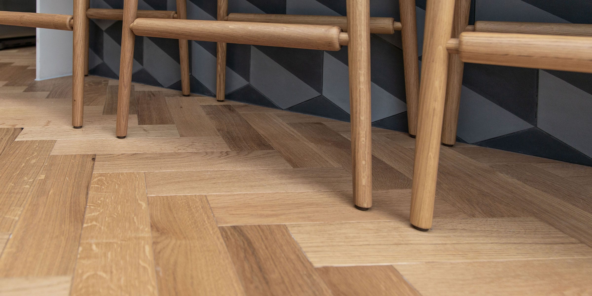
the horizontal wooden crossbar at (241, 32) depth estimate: 102.5cm
